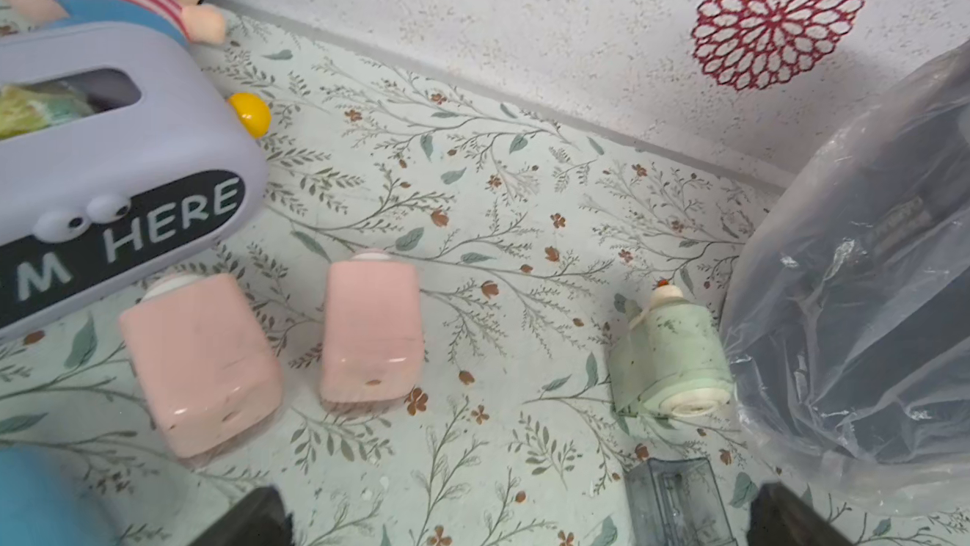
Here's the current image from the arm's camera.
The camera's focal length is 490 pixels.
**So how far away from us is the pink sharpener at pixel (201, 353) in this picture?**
roughly 0.230 m

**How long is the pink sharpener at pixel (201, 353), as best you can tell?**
roughly 0.081 m

